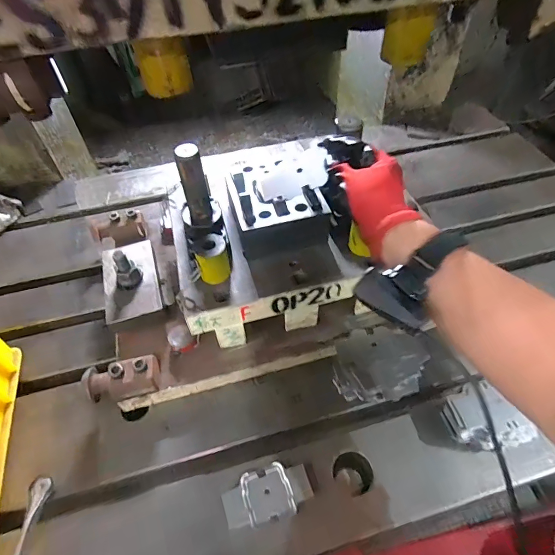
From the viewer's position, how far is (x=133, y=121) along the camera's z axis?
1.776 metres

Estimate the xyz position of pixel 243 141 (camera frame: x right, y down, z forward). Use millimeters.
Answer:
(-137, -556, 1526)

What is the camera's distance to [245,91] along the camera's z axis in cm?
187.8

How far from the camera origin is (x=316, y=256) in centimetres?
53.6

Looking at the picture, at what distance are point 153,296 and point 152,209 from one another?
334 mm

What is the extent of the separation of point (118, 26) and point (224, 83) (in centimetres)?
180.9

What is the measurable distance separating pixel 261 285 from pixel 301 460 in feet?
0.781

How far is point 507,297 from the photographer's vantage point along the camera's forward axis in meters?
0.304

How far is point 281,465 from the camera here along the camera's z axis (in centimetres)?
47.4

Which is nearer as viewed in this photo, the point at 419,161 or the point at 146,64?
the point at 146,64

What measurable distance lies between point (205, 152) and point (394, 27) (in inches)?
48.44

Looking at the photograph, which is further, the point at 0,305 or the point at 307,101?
the point at 307,101

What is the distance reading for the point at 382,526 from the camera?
0.448 metres

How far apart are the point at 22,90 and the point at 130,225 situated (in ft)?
1.511

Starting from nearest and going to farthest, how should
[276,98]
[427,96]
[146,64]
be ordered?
[146,64] → [427,96] → [276,98]

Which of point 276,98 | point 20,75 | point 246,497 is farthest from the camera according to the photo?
point 276,98

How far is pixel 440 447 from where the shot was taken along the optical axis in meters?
0.487

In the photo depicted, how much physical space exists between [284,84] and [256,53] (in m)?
0.200

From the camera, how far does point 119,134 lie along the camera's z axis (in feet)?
5.728

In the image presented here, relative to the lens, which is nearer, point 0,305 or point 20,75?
point 20,75

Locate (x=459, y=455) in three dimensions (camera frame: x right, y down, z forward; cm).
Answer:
(23.2, 22.7, 47.6)

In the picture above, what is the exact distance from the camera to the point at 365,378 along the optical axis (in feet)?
1.666

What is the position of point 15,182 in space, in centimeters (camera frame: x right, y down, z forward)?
(-64.2, -23.3, 91.5)
